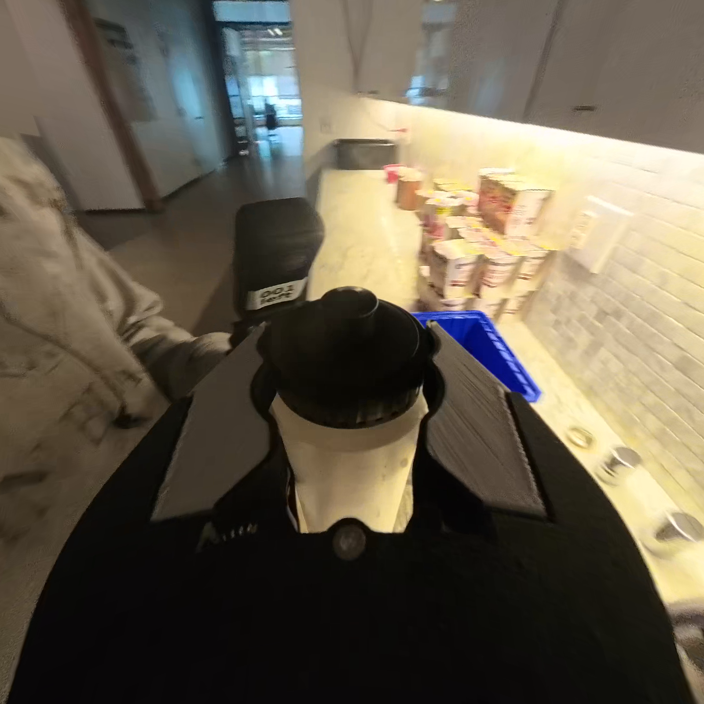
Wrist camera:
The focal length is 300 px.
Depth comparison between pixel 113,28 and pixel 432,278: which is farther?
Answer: Pixel 113,28.
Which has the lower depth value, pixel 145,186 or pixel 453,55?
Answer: Pixel 453,55.
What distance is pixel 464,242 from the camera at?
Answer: Around 0.723 meters.
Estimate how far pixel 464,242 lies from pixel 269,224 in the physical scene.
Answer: Around 0.692 meters.
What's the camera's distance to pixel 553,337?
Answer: Around 0.723 meters.
